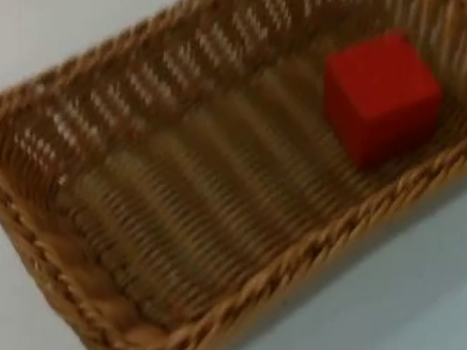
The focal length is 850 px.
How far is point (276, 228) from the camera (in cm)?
48.7
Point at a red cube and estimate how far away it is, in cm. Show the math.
Pixel: (382, 95)
Edges: (357, 44), (406, 150)
Size in the image = √((406 - 357)² + (150 - 44)²) = 117 px
True size ≈ 6.7 cm
Depth = focal length · true size / size in the image = 850 · 6.7 / 117 = 48.7 cm
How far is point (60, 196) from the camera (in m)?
0.502
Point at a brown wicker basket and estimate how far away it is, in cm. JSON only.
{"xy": [158, 21], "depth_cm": 50.0}
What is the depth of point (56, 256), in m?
0.426
